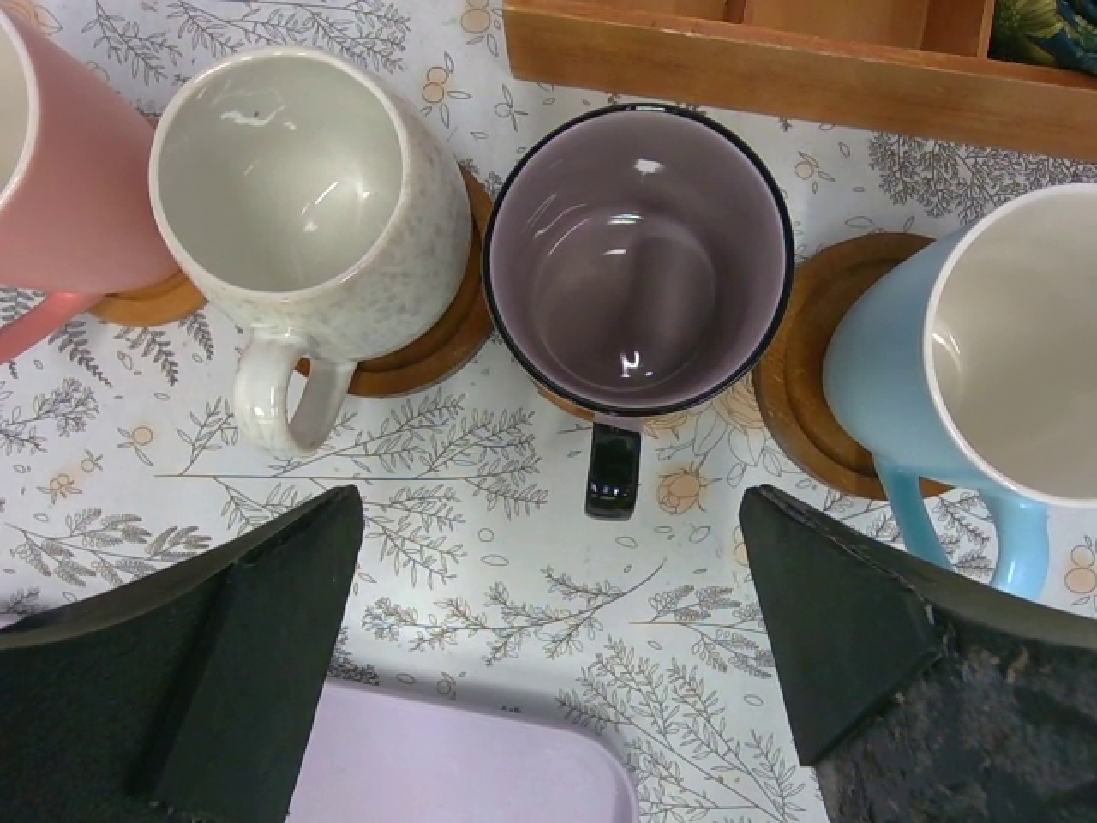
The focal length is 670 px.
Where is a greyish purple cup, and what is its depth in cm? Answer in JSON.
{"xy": [638, 247], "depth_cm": 26.9}
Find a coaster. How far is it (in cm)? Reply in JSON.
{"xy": [844, 270], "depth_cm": 27.1}
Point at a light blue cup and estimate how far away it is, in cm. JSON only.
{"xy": [962, 364], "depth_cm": 26.0}
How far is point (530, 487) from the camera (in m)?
0.284
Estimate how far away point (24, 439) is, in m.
0.291
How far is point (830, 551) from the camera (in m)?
0.103
